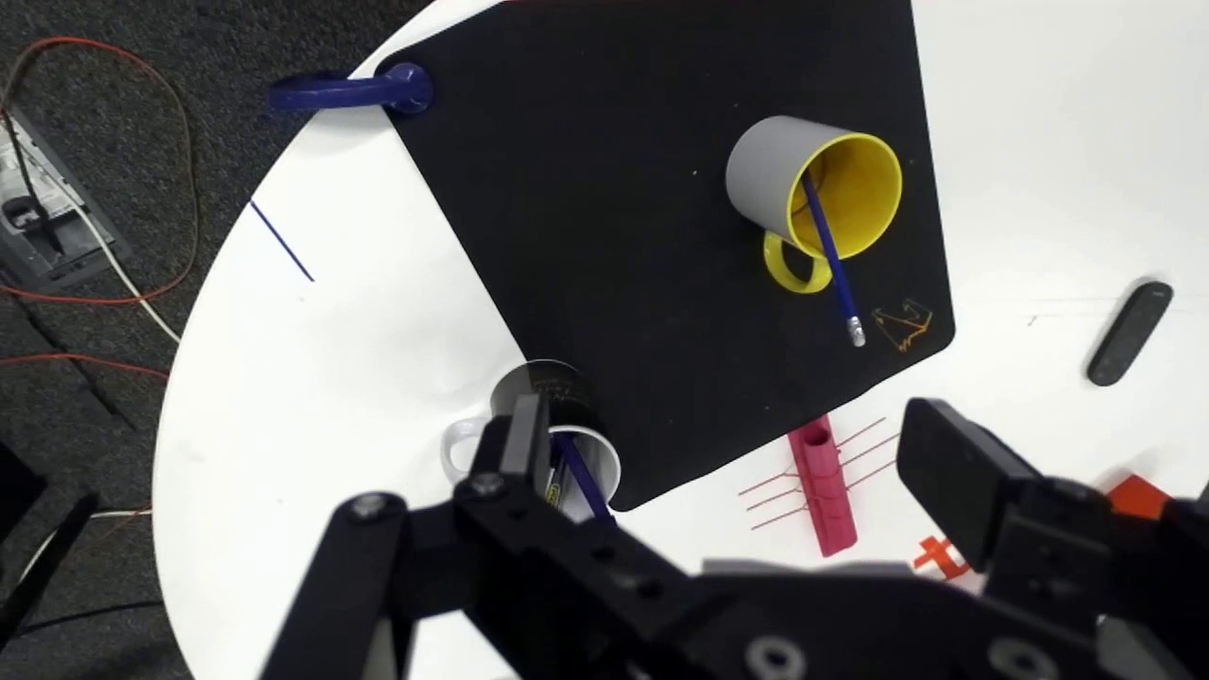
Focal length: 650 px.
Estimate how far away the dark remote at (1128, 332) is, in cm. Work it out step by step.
Actual size ≈ 11.5 cm
Endpoints: (1096, 384), (1160, 282)
Apparent size = √((1160 - 1096)² + (384 - 282)²) = 120 px
Distance from the camera = focal length × actual size / apparent size = 650 × 11.5 / 120 = 62.3 cm
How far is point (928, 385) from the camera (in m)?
0.636
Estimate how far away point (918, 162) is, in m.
0.526
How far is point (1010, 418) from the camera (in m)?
0.683
